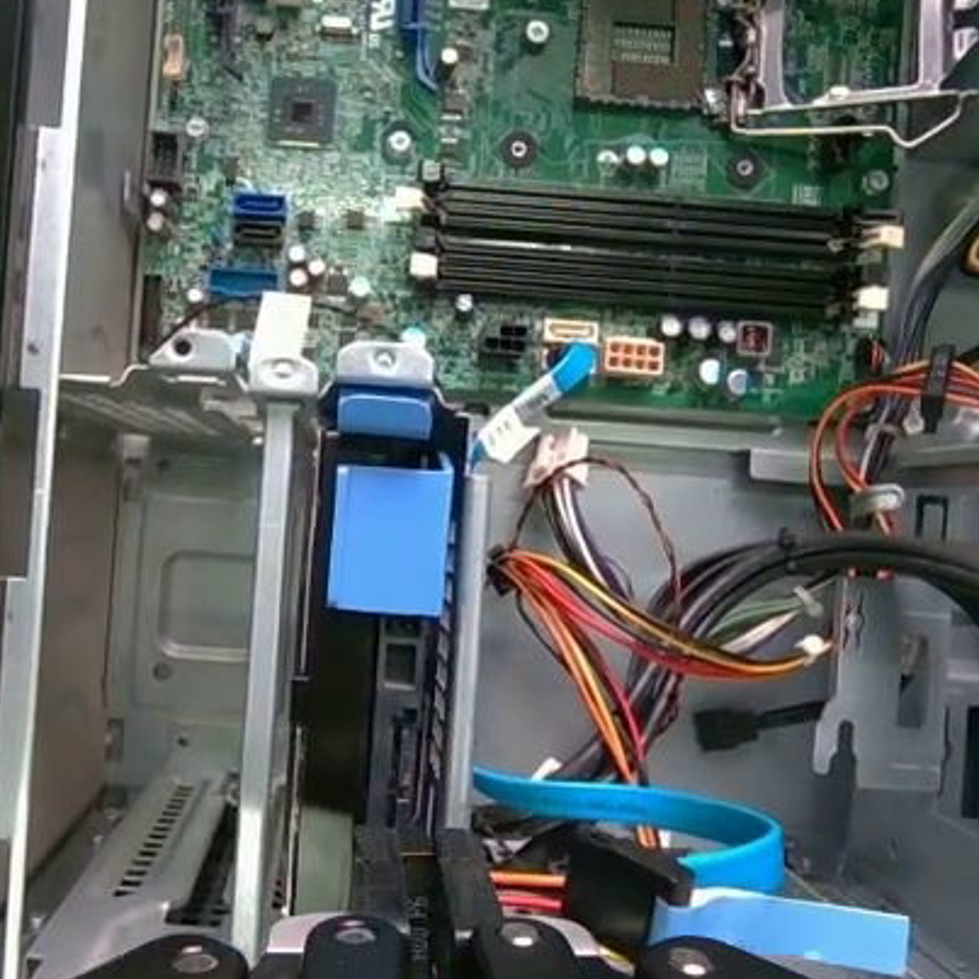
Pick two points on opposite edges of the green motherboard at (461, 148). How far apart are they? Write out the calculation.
Actual size ≈ 24.4 cm
Edges: (154, 137), (892, 164)
Size in the image = sqrt((892 - 154)^2 + (164 - 137)^2) = 738 px
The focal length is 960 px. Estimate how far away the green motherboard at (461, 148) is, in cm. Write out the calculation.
Depth = focal length * actual size / size in the image = 960 * 24.4 / 738 = 31.7 cm
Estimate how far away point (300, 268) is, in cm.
31.2
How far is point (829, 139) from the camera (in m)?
0.32
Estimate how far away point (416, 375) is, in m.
0.17
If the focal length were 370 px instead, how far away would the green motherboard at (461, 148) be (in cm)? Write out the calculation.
Depth = focal length * actual size / size in the image = 370 * 24.4 / 738 = 12.2 cm
